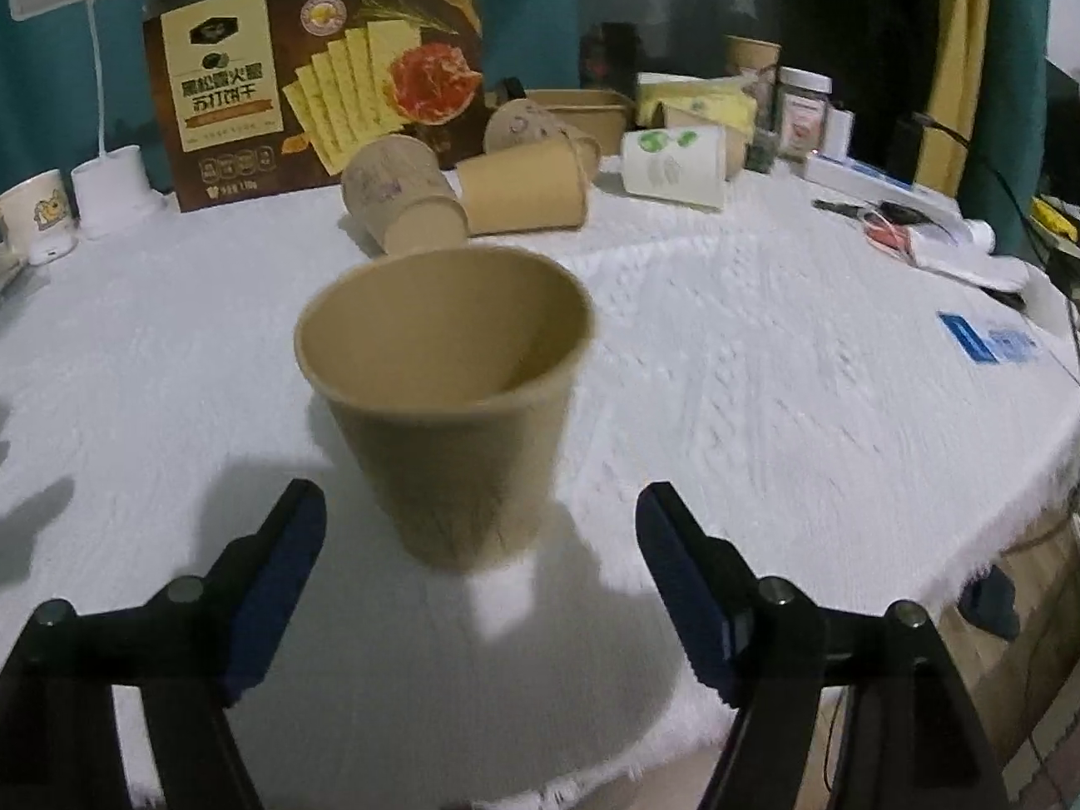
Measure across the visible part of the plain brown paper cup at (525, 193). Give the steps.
Physical size ≈ 5.7 cm
Edges: (514, 147), (534, 230)
Apparent size = √((534 - 514)² + (230 - 147)²) = 85 px
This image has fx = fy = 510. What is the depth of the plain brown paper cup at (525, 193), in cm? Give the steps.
Distance = focal length · physical size / apparent size = 510 · 5.7 / 85 = 34.2 cm
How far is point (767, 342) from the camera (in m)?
0.24
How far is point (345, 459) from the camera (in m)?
0.19
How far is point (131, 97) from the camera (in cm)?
46.6
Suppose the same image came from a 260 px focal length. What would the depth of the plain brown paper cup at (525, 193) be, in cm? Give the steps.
Distance = focal length · physical size / apparent size = 260 · 5.7 / 85 = 17.4 cm
